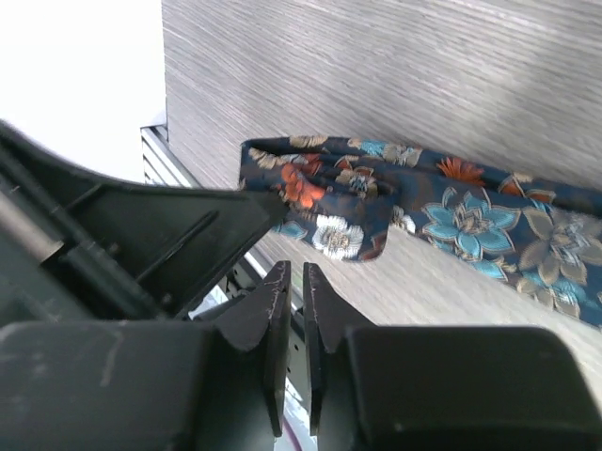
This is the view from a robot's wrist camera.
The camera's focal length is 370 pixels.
- Is the gripper lined up with the fabric at 525,230 to within 4 centimeters? Return a boolean.
- false
- Along the approach direction, how far must the gripper still advance to reach the fabric at 525,230?
- Close to 0.9 centimeters.
